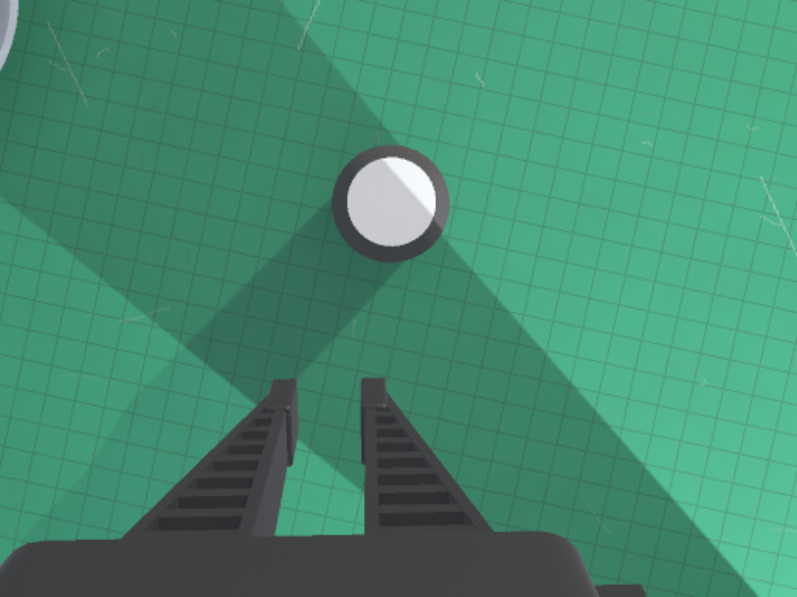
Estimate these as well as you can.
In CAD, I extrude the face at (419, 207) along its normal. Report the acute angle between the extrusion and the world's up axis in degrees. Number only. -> 0
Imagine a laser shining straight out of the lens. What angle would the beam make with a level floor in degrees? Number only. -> 84
